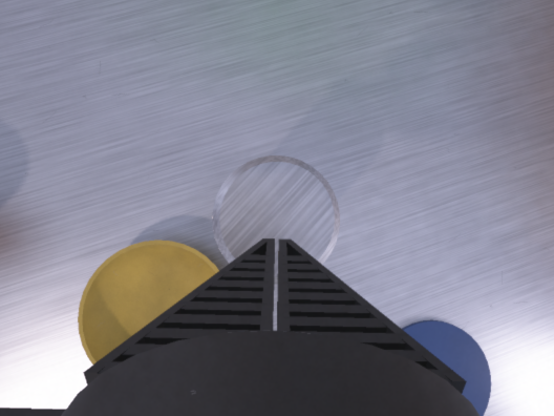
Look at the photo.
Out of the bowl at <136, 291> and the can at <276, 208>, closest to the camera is the can.
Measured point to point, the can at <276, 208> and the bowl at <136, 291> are 0.165 meters apart.
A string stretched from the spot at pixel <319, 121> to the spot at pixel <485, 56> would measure 0.167 meters.
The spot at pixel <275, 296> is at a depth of 0.303 meters.
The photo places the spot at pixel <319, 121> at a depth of 0.315 meters.
